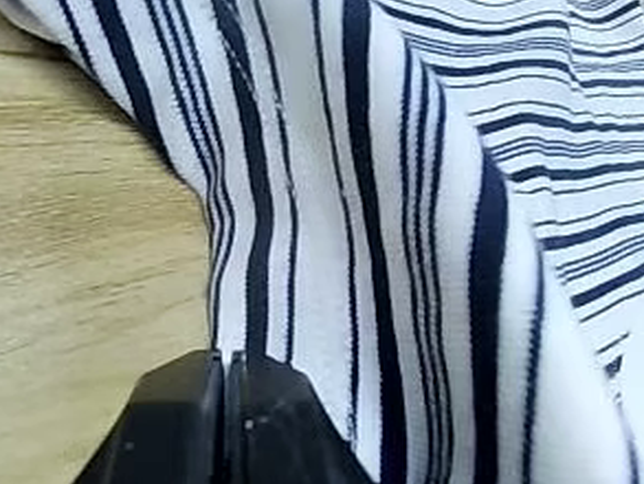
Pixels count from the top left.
(1) Estimate the distance between the camera and pixel <343, 155>. (Unit: meters) Digits only.
Solution: 0.118
(2) which one is more distant pixel <508, 478> or pixel <267, 95>
Solution: pixel <267, 95>
(3) What's the additional depth of pixel <522, 166> compared with pixel <194, 344>, in meters? Digits only.
Solution: 0.099
(4) Could you estimate how far pixel <223, 251> is from the camera, in meters? Digits only.
Solution: 0.114
(5) So how far away from us is pixel <242, 86> in this picture, in meters? Digits only.
Solution: 0.119
(6) Tell me the distance between pixel <343, 155> and pixel <522, 166>. (Unit: meters) Digits only.
Solution: 0.098
(7) I'd like to know the distance between pixel <194, 344> and pixel <223, 251>. (Unit: meters) Digits only.
Solution: 0.019
